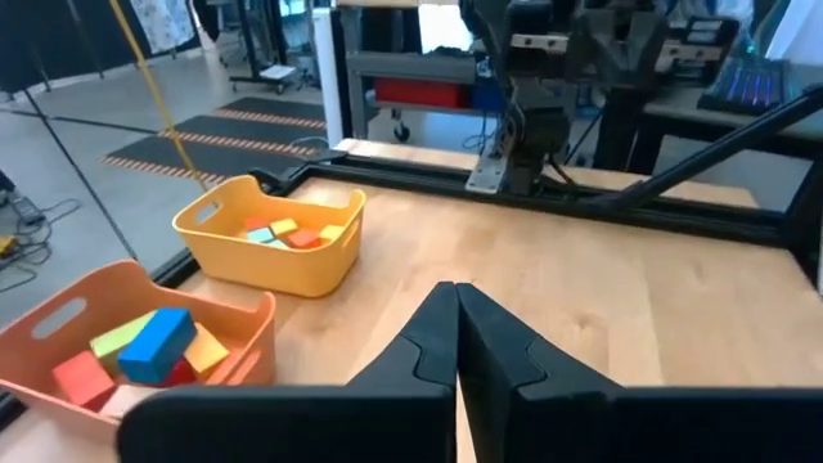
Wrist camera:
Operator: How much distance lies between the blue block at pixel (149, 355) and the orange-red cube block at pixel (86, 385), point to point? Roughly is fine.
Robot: 7 cm
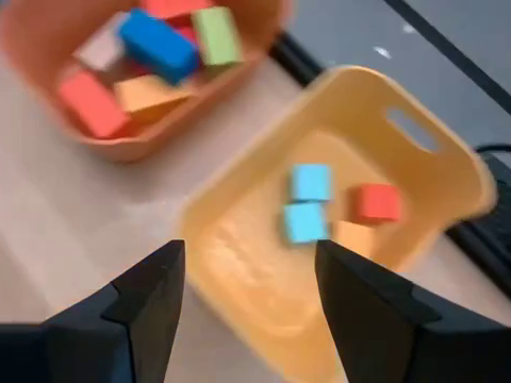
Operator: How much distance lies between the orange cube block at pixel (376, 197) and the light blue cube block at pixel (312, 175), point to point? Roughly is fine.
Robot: 5 cm
